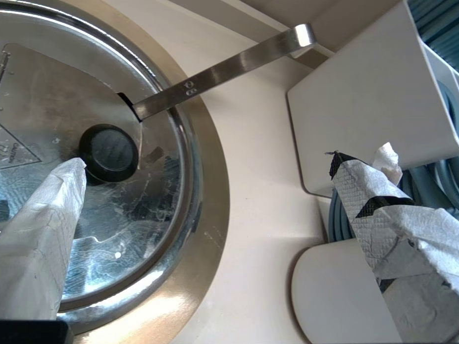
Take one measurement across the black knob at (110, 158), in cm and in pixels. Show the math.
Physical size ~ 4.2 cm
Endpoints: (96, 124), (120, 182)
Size in pixels = sqrt((120 - 96)**2 + (182 - 124)**2) = 63 px
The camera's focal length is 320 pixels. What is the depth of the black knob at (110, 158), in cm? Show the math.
Distance from the camera = focal length * physical size / size in pixels = 320 * 4.2 / 63 = 21.3 cm
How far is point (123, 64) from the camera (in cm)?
25.9
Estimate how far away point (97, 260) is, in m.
0.200
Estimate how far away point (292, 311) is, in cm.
28.7
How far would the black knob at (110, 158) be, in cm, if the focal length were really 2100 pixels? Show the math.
Distance from the camera = focal length * physical size / size in pixels = 2100 * 4.2 / 63 = 140.0 cm
